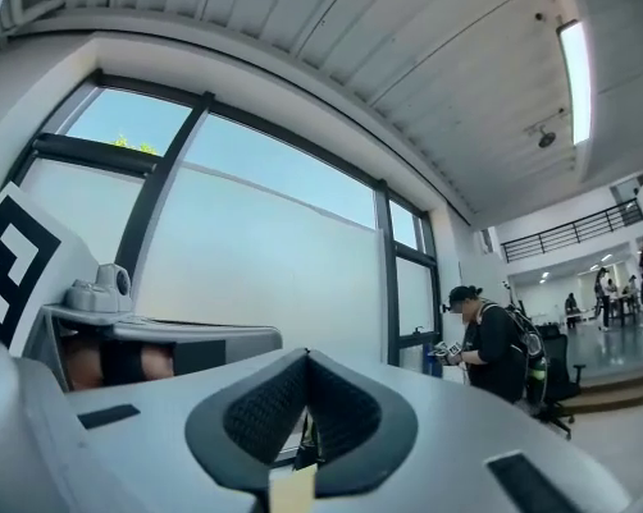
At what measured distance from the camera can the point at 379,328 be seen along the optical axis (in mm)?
1435

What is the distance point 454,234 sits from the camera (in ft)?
6.65

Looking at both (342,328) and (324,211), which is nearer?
(342,328)

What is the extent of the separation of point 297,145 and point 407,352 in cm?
206.3

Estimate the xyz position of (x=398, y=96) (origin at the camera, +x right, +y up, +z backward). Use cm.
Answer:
(63.4, 127.7, -123.5)

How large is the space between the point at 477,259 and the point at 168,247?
8.380 ft

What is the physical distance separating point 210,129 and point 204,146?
161 mm

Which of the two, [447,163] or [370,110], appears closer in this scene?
[370,110]

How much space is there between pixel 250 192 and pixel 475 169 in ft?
8.17

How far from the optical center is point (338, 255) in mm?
1357

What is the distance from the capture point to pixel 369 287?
1.47 m

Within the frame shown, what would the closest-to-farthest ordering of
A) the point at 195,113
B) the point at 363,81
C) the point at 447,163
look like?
1. the point at 195,113
2. the point at 363,81
3. the point at 447,163

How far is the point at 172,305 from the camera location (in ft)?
2.34

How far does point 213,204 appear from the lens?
0.93 meters

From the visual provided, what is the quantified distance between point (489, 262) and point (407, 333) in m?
1.12

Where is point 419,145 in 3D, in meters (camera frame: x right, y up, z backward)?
(0.995, 1.118, -1.685)

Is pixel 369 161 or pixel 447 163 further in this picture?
pixel 447 163

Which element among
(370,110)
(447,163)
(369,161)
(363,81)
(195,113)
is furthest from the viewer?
(447,163)

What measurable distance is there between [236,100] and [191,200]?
820 millimetres

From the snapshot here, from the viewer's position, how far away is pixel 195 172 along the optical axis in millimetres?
904

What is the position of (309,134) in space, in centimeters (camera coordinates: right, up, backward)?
(-8.8, 96.1, -137.3)

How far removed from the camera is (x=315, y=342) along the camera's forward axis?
1092 millimetres

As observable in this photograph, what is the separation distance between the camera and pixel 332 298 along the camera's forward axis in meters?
1.24
